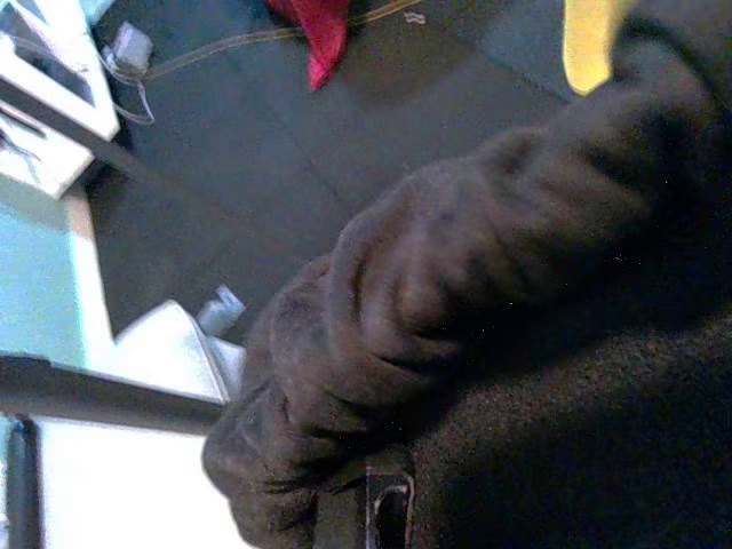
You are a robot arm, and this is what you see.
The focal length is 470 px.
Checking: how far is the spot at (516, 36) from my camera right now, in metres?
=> That's 0.94 m.
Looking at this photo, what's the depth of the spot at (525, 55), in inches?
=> Roughly 36 in.
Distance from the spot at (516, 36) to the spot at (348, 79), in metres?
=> 0.40 m or so.
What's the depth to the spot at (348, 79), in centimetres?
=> Close to 114 cm.
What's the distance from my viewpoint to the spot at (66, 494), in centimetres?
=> Close to 66 cm.
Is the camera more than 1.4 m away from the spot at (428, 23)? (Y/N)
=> N
